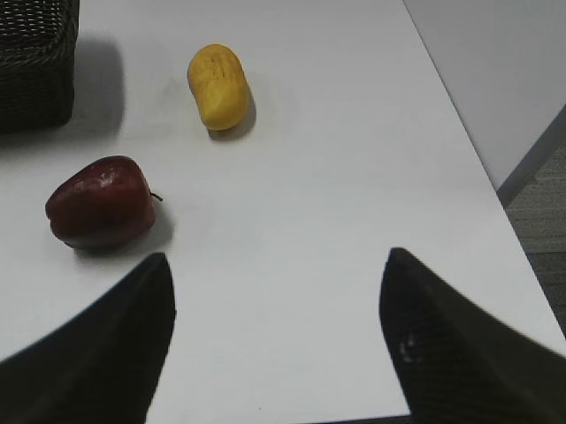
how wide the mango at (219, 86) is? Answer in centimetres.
I'd say 5.9 cm.
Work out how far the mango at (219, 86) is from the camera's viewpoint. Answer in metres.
It's about 0.464 m away.
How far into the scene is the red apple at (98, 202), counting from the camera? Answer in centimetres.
35.0 cm or so.
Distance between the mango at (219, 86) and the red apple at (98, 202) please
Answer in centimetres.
Looks like 18.6 cm.
